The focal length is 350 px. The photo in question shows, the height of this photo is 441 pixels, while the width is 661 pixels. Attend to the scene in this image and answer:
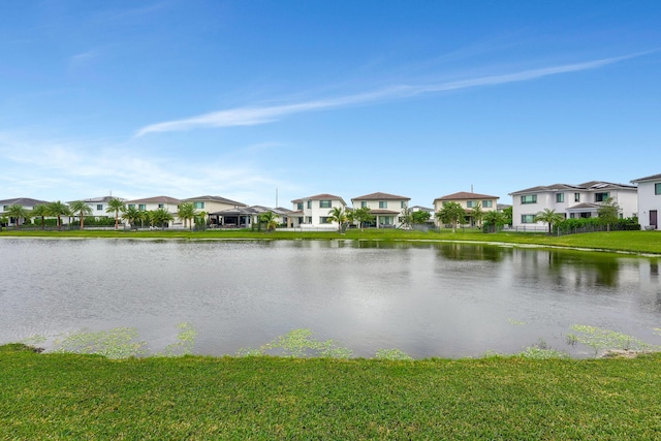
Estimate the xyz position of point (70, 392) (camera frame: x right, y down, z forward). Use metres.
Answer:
(-4.12, 2.73, 5.58)

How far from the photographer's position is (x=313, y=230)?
216 feet

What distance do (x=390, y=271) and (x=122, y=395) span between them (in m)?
17.6

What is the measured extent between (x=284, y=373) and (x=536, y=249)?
35.2m

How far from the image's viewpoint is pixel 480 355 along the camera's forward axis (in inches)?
319

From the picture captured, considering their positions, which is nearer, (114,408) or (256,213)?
(114,408)

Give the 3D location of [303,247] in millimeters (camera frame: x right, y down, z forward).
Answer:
(-3092, 3033, 39781)

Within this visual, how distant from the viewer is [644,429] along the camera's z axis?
4.61 metres

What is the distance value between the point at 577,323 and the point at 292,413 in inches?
388

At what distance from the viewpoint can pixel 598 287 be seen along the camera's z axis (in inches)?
624

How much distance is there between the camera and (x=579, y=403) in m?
5.24

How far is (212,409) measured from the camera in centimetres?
508

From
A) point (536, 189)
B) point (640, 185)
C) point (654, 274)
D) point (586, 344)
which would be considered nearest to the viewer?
point (586, 344)

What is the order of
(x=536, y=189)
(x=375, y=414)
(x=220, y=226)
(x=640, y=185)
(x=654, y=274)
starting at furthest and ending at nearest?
1. (x=220, y=226)
2. (x=536, y=189)
3. (x=640, y=185)
4. (x=654, y=274)
5. (x=375, y=414)

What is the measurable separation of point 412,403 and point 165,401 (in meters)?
3.70

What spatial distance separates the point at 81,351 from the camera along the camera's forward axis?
28.0 feet

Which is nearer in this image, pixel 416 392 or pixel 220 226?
pixel 416 392

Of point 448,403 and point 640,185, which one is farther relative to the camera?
point 640,185

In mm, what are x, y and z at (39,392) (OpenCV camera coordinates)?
(-4579, 2717, 5547)

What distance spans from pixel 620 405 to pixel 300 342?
6.42 m

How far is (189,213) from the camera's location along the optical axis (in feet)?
244

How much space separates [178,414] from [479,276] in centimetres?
1782

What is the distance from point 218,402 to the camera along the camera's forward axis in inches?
208
